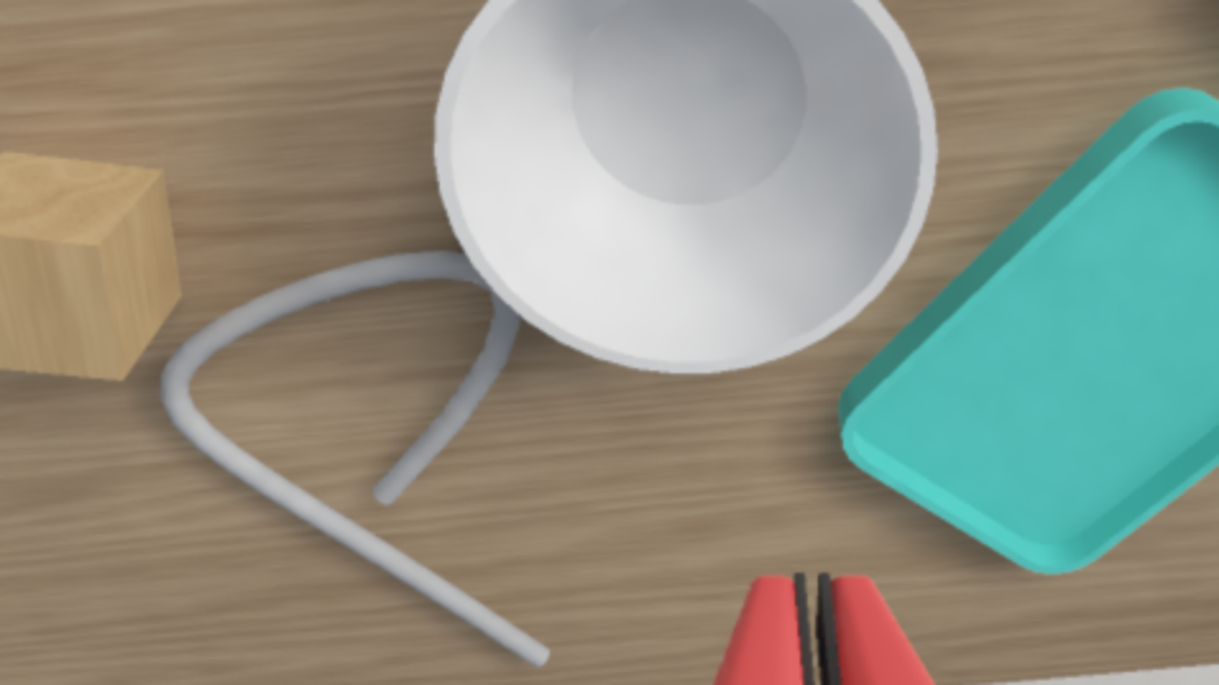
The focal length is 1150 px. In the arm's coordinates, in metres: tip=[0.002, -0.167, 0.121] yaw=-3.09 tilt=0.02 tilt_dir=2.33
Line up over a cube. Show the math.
Cube: pixel (54, 267)
Where the gripper would land: (755, 83)
Error right in the image ~ -0.145 m
Error up in the image ~ -0.028 m
Image right, in the arm's axes = (cos(yaw), sin(yaw)) = (cos(-3.09), sin(-3.09)) = (-0.999, -0.052)
Image up, in the arm's axes = (-sin(yaw), cos(yaw)) = (0.052, -0.999)
Move = error right * image right + error up * image up = -0.145 * (-0.999, -0.052) + (-0.028) * (0.052, -0.999) = (0.143, 0.036) m
New position = tip + move = (0.002, -0.167) + (0.143, 0.036) = (0.145, -0.131) m
Distance to move = sqrt(0.143**2 + 0.036**2) = 0.147 m
Lined up before moving (within 0.02 m)? 0.147 >= 0.02, so no
